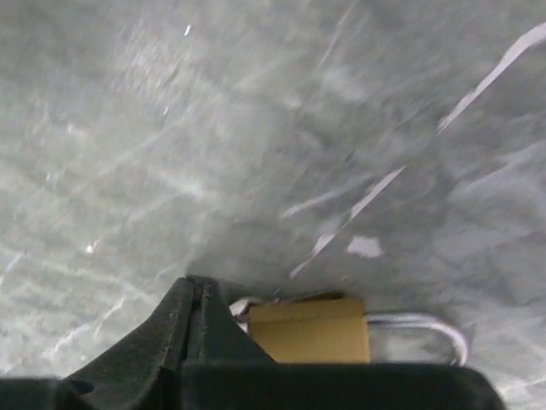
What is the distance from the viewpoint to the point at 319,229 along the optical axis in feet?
0.446

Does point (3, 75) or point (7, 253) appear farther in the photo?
point (7, 253)

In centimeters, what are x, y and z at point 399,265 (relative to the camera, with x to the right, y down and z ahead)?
(3.2, 1.6, 14.0)

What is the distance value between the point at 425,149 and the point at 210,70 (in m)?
0.051

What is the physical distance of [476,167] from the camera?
0.407ft

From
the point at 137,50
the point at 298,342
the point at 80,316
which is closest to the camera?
the point at 137,50

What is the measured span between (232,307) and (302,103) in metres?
0.065

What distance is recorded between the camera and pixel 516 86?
11.4 cm

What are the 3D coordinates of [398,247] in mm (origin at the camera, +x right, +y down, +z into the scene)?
(31, 11, 137)

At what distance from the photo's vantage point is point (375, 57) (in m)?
0.113

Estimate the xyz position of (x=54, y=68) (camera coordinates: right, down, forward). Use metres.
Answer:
(-0.051, -0.032, 0.119)

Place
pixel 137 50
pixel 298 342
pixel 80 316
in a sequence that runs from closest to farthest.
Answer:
pixel 137 50 → pixel 298 342 → pixel 80 316

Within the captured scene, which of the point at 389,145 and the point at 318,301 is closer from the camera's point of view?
the point at 389,145

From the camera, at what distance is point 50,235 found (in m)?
0.145

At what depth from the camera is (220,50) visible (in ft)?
0.376

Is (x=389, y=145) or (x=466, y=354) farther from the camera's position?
(x=466, y=354)

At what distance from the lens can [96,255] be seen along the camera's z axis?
5.80 inches

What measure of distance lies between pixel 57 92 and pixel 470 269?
11.2 centimetres

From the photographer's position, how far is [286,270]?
0.144m

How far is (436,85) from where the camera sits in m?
0.115

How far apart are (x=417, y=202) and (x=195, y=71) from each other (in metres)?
0.061

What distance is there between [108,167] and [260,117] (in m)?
0.042

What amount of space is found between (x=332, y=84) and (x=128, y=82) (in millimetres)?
46
